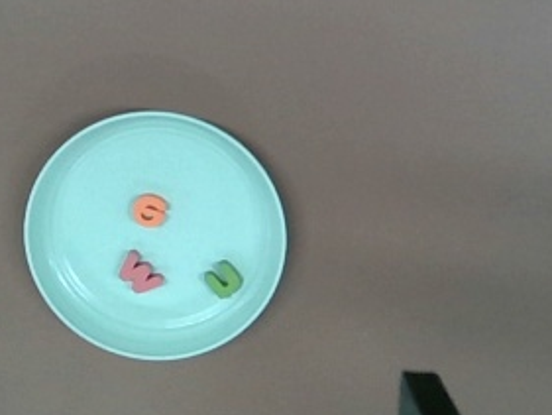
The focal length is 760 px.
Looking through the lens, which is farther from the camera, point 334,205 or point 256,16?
point 334,205

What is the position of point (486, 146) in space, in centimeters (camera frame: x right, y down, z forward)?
(16.0, -4.8, 58.8)

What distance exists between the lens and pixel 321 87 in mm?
571

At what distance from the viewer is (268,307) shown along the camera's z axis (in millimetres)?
624

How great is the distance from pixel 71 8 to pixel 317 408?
14.83 inches

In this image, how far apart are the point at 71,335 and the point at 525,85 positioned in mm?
409

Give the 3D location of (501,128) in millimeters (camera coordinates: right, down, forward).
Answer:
(171, -61, 584)

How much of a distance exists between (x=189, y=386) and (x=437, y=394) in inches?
20.69

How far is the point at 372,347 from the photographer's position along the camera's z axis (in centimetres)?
63.6

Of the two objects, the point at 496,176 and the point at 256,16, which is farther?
the point at 496,176

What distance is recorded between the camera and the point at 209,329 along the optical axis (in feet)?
2.01

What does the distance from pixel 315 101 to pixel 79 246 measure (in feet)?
0.71

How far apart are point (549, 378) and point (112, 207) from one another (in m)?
0.38

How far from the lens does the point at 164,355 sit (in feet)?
2.01

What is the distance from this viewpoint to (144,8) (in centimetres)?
55.0

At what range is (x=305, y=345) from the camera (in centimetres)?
63.5

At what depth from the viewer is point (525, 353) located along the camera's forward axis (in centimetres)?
64.0

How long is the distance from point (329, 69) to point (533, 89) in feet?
0.51

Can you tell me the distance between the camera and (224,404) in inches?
25.62

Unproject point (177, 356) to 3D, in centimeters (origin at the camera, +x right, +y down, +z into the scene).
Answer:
(-7.8, 11.5, 61.1)

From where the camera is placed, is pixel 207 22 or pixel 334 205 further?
pixel 334 205
